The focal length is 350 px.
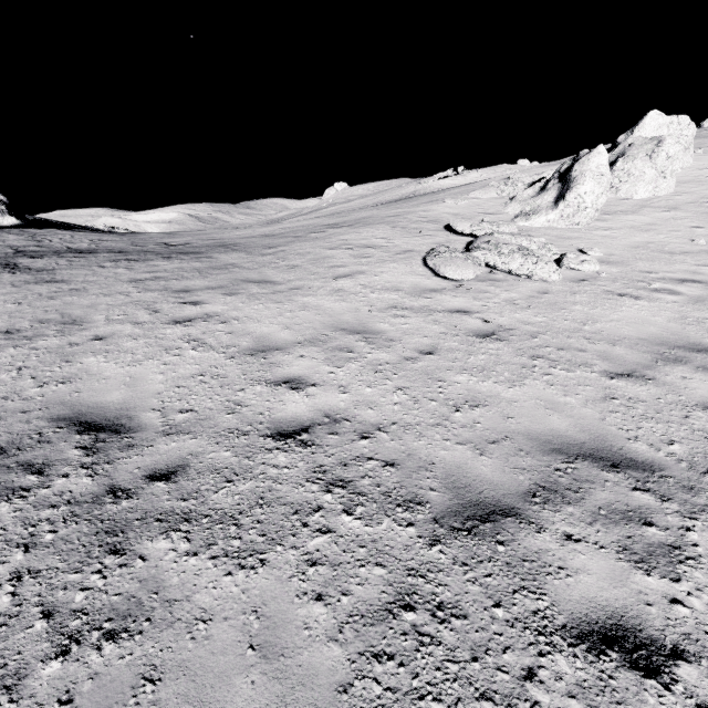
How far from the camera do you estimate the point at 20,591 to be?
2.57m

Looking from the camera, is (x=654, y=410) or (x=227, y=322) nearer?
(x=654, y=410)

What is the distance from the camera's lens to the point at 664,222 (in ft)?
40.4

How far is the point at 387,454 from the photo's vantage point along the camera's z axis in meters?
3.89

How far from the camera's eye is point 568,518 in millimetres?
3162

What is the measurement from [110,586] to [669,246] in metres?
15.1

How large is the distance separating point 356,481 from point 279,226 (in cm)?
1832

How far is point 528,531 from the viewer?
9.96 feet

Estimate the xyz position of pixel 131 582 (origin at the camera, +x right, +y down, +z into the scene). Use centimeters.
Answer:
(-166, 170, 263)

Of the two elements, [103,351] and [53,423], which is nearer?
[53,423]

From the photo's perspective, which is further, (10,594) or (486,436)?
(486,436)

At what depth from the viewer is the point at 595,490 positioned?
345 centimetres

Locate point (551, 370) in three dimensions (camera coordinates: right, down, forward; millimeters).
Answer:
(3053, 248, 5473)

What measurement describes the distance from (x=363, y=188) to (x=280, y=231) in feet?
177

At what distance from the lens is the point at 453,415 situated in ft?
14.8

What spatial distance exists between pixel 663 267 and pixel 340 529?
37.3 feet

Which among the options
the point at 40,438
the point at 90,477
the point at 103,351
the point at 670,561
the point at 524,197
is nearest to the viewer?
the point at 670,561

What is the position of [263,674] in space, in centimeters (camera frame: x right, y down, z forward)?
(-55, 194, 214)

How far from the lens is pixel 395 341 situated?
6254 mm

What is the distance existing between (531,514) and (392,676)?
180 centimetres

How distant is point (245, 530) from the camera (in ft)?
9.94

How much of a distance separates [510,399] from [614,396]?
1.48 meters

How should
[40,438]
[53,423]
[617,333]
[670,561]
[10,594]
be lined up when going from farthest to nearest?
[617,333], [53,423], [40,438], [670,561], [10,594]
